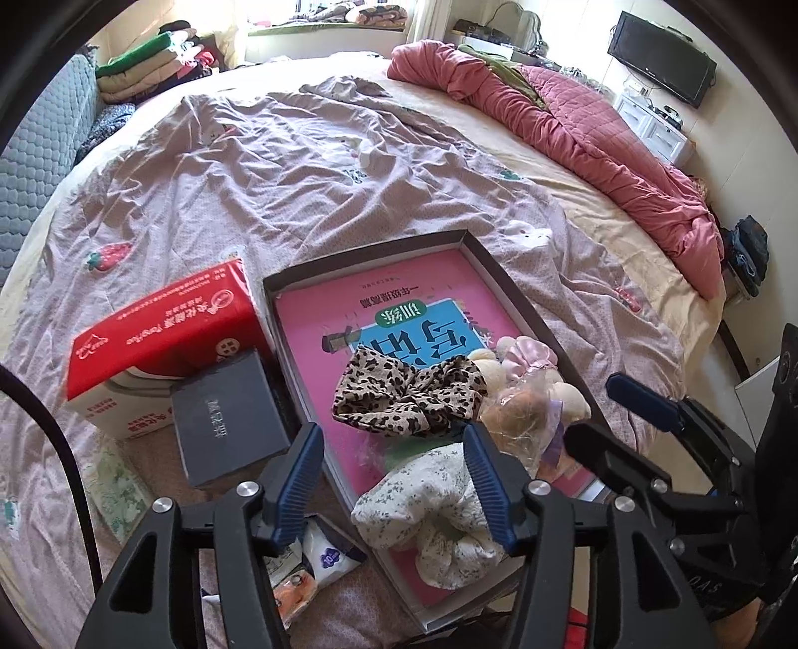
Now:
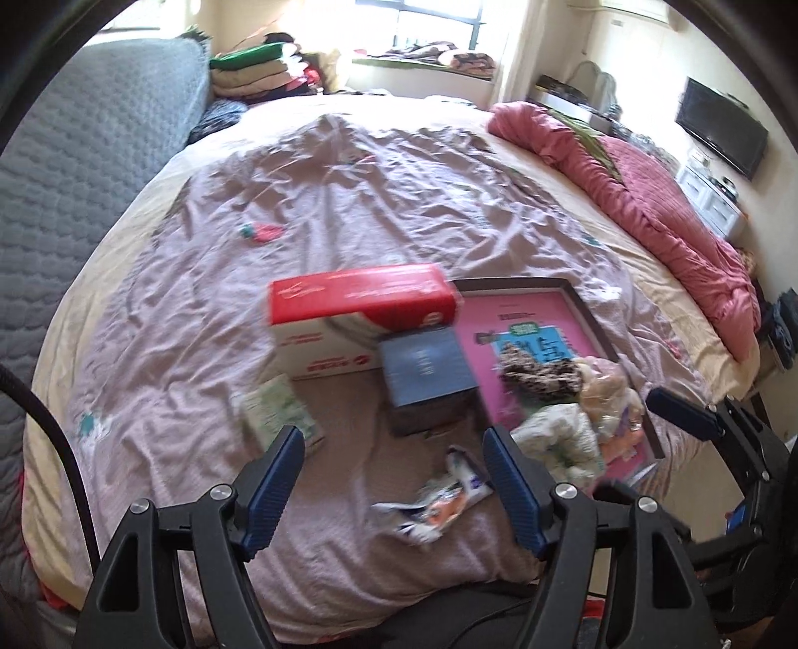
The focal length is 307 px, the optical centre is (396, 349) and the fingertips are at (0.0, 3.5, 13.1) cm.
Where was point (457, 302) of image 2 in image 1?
[259, 314]
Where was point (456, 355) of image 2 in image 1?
[258, 399]
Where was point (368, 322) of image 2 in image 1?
[148, 375]
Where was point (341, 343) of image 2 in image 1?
[139, 401]
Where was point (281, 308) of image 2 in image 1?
[76, 375]
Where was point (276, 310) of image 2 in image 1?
[71, 379]
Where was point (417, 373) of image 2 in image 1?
[211, 435]
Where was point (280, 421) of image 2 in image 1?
[112, 500]
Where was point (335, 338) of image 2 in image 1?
[128, 399]
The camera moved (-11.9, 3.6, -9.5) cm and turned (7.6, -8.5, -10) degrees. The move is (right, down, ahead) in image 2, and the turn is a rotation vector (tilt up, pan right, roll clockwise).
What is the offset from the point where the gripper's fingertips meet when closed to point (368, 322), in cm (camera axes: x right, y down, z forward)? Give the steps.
Same point in image 1: (148, 375)
Lens distortion: too large to triangulate
Depth by eye: about 27.4 cm
Right of the camera = (x - centre x) * depth / focal length = (368 - 396) * 27.4 / 307 = -2.5 cm
Down from the camera = (y - centre y) * depth / focal length = (322 - 349) * 27.4 / 307 = -2.4 cm
Offset = (right, down, depth) - fingertips = (-2.5, -2.4, 27.4) - (0.0, 3.5, 13.1) = (-2.5, -5.9, 14.3) cm
Between the fingers? no
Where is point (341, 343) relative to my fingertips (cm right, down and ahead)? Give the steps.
Same point in image 1: (139, 401)
Lens distortion: too large to triangulate
Depth by eye: about 28.0 cm
Right of the camera = (x - centre x) * depth / focal length = (341 - 396) * 28.0 / 307 = -5.0 cm
Down from the camera = (y - centre y) * depth / focal length = (343 - 349) * 28.0 / 307 = -0.5 cm
Offset = (right, down, depth) - fingertips = (-5.0, -0.5, 28.0) - (0.0, 3.5, 13.1) = (-5.0, -4.0, 14.9) cm
Between the fingers? no
